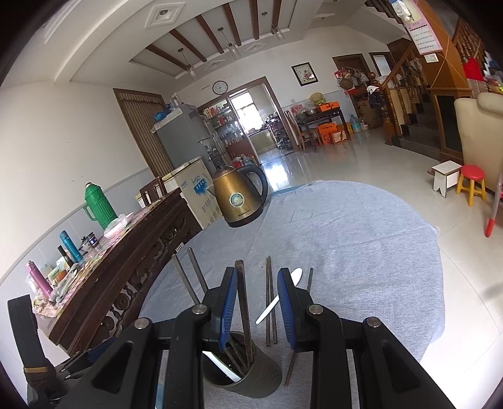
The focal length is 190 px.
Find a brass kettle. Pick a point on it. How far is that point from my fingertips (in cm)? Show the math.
Where the fingertips would meet: at (256, 275), depth ≈ 12.9 cm
Brass kettle: at (240, 200), depth ≈ 68.2 cm
Ahead = object depth - fingertip depth = 68.2 - 12.9 = 55.3 cm
Right of the fingertips ≈ -5.4 cm
Down from the fingertips ≈ -11.1 cm
Straight-line distance = √(ahead² + right² + down²) = √(55.3² + (-5.4)² + (-11.1)²) = 56.7 cm
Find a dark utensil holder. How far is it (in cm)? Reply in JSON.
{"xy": [262, 379], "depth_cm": 17.9}
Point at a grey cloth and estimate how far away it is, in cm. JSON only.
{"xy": [373, 253], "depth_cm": 33.9}
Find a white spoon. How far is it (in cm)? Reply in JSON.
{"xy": [297, 274], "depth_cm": 38.5}
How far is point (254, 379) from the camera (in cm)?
16.8
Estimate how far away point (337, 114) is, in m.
3.323
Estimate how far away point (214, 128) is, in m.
4.180
